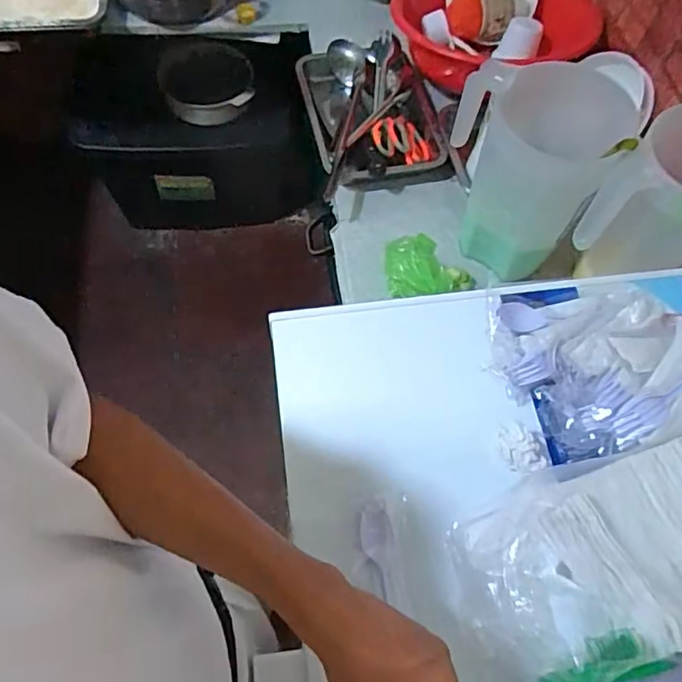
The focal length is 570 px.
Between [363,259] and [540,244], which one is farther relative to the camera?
[363,259]

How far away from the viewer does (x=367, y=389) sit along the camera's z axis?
25.73 inches

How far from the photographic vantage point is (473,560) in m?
0.480

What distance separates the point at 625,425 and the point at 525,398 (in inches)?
4.16

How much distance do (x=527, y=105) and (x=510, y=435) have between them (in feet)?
1.530

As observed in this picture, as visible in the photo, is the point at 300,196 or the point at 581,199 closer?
the point at 581,199

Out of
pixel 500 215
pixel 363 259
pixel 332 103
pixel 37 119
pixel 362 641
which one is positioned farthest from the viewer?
pixel 37 119

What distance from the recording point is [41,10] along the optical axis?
1.074m

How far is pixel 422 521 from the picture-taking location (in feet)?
1.771

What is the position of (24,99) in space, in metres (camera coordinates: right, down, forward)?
(-0.726, -0.555, 1.316)

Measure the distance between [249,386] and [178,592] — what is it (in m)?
1.054

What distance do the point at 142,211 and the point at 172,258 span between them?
15.8 cm

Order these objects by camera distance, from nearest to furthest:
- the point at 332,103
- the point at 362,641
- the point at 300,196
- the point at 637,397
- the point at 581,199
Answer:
the point at 362,641 → the point at 637,397 → the point at 581,199 → the point at 332,103 → the point at 300,196

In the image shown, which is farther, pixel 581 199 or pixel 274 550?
pixel 581 199

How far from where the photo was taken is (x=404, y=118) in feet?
3.311

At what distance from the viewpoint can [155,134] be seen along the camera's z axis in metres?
1.442

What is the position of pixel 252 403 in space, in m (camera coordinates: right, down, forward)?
(-0.220, 0.156, 1.419)

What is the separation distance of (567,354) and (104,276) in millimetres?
1463

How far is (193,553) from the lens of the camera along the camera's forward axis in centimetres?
37.6

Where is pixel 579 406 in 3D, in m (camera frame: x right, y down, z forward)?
(0.235, 0.064, 0.562)

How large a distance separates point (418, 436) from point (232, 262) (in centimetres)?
120.3

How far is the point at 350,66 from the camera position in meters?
1.024

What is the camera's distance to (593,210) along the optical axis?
707 mm
